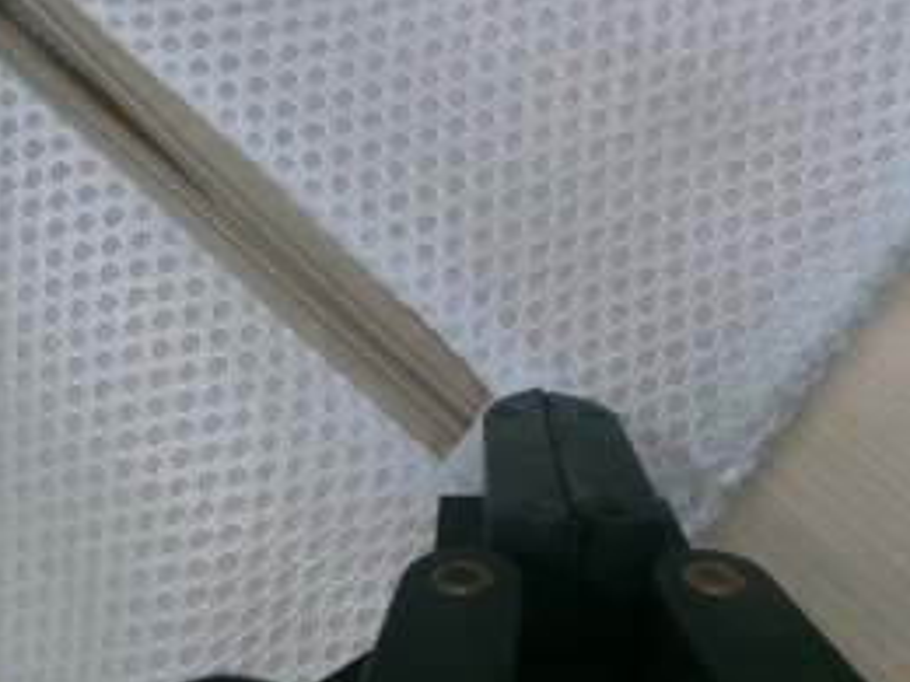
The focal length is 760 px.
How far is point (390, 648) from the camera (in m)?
0.060
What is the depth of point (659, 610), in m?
0.067
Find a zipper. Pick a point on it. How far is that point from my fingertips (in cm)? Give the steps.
Where the fingertips would meet: at (538, 456), depth ~ 11.2 cm
Zipper: at (215, 194), depth ~ 12.7 cm
Forward = object depth - fingertip depth = 12.7 - 11.2 = 1.5 cm
Right of the fingertips ~ -5.3 cm
Down from the fingertips ~ -4.3 cm
Total distance = sqrt(forward**2 + right**2 + down**2) = sqrt(1.5**2 + (-5.3)**2 + (-4.3)**2) = 7.0 cm
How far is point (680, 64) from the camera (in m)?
0.117
